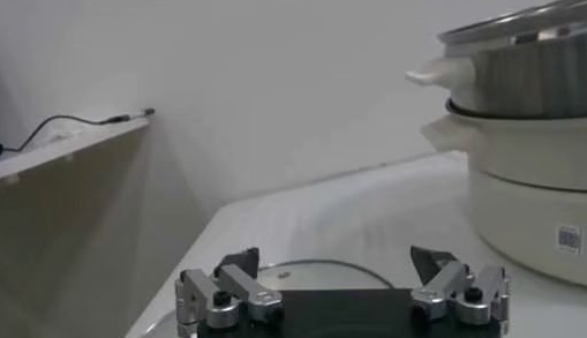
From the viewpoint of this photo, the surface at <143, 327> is 0.439 m away.
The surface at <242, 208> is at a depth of 0.721 m.
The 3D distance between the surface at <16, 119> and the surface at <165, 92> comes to 0.328 m.
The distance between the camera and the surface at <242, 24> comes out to 0.687 m.
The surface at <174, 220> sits 0.830 m from the camera.
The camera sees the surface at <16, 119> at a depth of 0.804 m.
